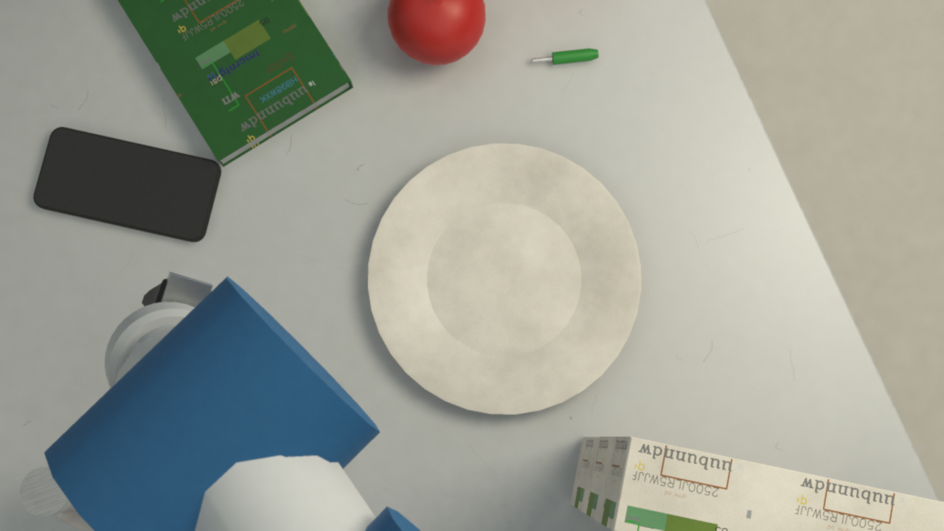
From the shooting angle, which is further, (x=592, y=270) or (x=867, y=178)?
(x=867, y=178)

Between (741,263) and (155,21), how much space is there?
0.525 meters

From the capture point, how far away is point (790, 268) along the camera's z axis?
100.8 cm

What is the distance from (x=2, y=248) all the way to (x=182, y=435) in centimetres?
61.2

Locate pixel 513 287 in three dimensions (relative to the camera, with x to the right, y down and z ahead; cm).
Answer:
(3.4, 1.8, 100.0)

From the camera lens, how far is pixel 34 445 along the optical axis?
984 millimetres

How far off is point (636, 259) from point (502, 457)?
193 mm

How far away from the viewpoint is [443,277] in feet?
3.284

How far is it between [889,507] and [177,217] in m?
0.596

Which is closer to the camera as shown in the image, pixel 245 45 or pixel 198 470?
pixel 198 470

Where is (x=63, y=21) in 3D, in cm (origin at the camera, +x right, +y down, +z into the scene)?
(-34.6, -20.7, 103.4)

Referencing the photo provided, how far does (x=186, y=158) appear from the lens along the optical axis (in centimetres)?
101.0

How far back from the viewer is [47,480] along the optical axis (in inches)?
29.65

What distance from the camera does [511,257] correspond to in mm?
1004

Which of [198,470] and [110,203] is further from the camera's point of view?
[110,203]

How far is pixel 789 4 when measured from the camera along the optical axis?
1709 mm

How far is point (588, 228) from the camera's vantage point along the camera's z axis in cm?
100.1

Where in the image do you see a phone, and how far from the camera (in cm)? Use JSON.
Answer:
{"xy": [127, 184], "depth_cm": 100.6}

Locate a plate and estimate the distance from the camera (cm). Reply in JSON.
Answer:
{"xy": [504, 279], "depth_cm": 100.1}
